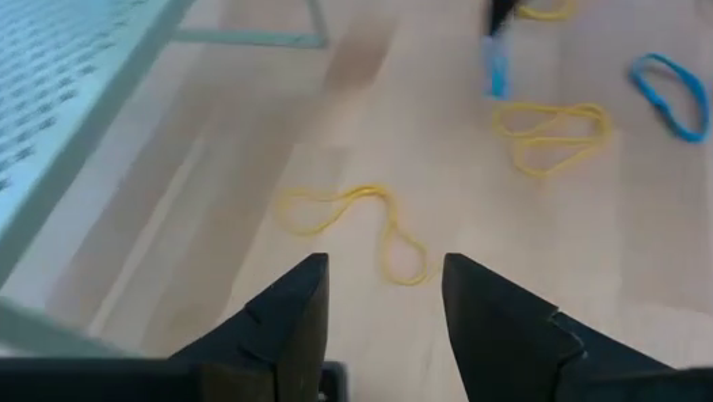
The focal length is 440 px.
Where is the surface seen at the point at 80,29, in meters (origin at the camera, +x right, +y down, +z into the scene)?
(-0.142, -0.088, 0.218)

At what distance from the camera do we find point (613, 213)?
279 mm

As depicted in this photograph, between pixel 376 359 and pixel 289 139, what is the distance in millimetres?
185

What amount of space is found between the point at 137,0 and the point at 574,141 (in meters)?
0.29

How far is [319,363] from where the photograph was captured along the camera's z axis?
3.58 inches

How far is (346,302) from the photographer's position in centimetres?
28.0

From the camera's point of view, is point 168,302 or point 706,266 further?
point 168,302

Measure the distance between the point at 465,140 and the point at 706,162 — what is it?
0.15m

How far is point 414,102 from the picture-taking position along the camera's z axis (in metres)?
0.35

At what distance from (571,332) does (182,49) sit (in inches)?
18.30

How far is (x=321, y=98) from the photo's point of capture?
374 millimetres

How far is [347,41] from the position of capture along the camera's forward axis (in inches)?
15.89

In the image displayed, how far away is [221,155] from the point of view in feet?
1.18

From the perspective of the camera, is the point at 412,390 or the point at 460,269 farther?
the point at 412,390

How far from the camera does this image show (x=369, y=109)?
1.174 ft

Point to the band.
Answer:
(498,72)

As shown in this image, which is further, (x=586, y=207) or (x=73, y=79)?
(x=586, y=207)

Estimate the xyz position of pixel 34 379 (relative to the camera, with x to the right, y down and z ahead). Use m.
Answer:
(-0.026, 0.014, 0.035)
